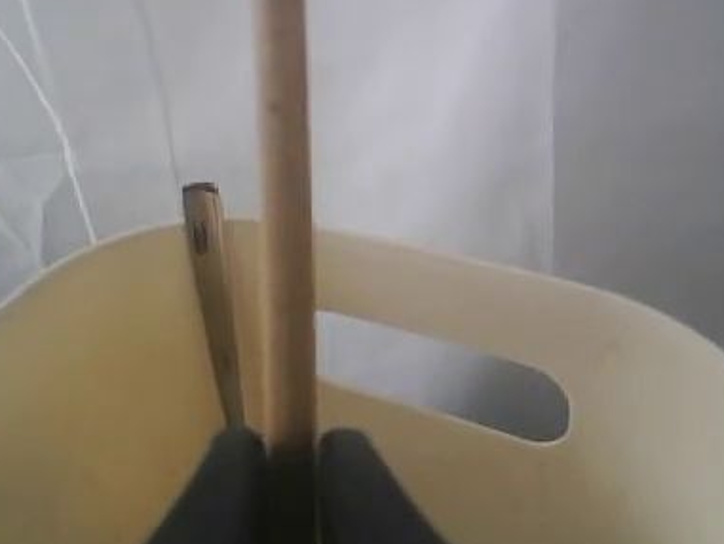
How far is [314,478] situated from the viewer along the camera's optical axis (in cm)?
11.0

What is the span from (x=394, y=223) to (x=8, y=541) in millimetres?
186

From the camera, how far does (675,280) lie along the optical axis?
1.110ft

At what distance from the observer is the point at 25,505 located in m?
0.237

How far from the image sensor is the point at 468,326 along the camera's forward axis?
0.742 feet

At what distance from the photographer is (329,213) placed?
0.373 meters

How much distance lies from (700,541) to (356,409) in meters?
0.098

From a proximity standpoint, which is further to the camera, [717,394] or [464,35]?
[464,35]

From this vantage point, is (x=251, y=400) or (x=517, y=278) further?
(x=251, y=400)

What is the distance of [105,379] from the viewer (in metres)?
0.249

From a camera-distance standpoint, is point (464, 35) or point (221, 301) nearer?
point (221, 301)

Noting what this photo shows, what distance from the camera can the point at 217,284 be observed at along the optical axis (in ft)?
0.830

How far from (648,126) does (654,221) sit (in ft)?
0.121

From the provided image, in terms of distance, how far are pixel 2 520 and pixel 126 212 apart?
0.223m

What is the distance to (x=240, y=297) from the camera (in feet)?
0.842

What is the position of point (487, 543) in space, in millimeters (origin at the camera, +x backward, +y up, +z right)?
(-272, -76, 35)

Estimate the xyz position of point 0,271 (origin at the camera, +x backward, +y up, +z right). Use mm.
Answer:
(-498, 0, -197)
